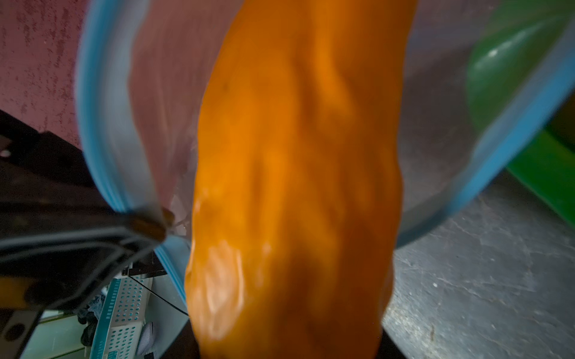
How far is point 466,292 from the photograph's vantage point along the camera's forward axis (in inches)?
6.32

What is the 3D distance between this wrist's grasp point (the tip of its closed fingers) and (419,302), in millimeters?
159

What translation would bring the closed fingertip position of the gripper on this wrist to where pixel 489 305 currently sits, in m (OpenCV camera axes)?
(0.154, 0.040, 0.056)

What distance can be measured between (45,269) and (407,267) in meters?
0.242

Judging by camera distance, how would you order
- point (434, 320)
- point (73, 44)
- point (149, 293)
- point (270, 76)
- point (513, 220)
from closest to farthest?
point (270, 76), point (513, 220), point (434, 320), point (73, 44), point (149, 293)

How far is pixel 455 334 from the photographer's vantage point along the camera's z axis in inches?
6.39

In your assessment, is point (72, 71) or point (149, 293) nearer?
point (72, 71)

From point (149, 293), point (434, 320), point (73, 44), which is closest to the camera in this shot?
point (434, 320)

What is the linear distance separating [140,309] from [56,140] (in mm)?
741

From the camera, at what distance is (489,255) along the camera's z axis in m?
0.154

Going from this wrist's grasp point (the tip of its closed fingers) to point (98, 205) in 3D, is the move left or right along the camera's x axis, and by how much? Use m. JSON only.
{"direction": "left", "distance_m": 0.057}

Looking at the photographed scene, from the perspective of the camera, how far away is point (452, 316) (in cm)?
16.5

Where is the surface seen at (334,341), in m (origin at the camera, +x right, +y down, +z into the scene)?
(0.013, 0.039, 0.051)

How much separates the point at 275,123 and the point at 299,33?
2.0 cm

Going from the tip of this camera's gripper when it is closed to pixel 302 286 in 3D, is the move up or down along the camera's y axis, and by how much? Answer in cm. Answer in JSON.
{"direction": "up", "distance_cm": 2.5}

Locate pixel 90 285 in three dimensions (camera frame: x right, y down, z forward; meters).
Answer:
(-0.084, 0.044, 0.087)

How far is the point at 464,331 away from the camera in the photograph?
0.159 metres

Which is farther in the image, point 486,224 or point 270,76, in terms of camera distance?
point 486,224

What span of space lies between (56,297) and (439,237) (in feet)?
0.817

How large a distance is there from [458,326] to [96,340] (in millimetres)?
828

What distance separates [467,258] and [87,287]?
24.6 cm

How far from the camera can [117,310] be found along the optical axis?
582mm

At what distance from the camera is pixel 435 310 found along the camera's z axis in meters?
0.173

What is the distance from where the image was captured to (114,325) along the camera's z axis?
22.22 inches

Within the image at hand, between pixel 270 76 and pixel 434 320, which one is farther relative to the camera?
pixel 434 320

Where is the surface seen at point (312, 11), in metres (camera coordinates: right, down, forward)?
(0.007, -0.035, 0.046)

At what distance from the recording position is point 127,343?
1.977 feet
